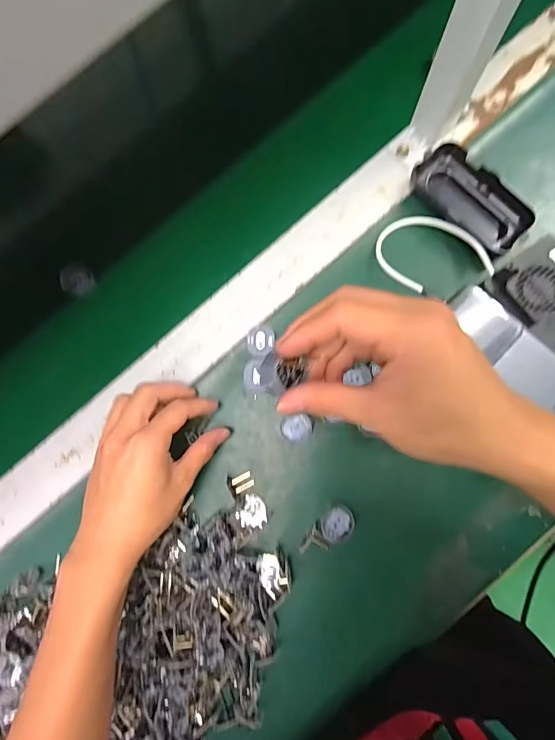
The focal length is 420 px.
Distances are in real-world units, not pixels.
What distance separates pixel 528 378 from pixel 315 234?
0.714 feet

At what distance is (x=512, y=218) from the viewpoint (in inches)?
14.61

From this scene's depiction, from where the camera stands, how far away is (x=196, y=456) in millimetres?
330

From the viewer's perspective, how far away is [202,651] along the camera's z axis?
33.2cm

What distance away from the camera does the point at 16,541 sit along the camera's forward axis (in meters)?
0.375

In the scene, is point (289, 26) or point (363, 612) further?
point (289, 26)

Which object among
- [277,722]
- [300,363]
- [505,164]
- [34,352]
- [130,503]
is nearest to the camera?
[300,363]

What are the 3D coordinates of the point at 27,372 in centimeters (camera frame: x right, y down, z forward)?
(-25.7, 0.3, 43.1)

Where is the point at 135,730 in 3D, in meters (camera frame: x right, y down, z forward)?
(-0.112, 0.284, 0.329)

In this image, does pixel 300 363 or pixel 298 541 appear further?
pixel 298 541

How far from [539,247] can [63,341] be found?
17.86 inches

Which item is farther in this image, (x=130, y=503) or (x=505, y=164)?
(x=505, y=164)

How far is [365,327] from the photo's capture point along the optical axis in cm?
19.9

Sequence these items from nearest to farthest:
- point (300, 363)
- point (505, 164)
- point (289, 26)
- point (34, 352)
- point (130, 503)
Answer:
1. point (300, 363)
2. point (130, 503)
3. point (505, 164)
4. point (34, 352)
5. point (289, 26)

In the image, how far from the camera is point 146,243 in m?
0.449

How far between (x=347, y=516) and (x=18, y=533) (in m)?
0.294

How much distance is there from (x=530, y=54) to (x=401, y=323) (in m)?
0.388

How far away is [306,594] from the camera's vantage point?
35.8cm

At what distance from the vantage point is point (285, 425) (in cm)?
37.1

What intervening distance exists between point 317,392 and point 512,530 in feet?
0.798

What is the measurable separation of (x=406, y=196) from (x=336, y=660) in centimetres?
41.2

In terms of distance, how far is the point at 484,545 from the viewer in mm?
349

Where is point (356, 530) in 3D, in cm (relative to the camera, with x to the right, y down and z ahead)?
(6.8, 13.7, 35.7)
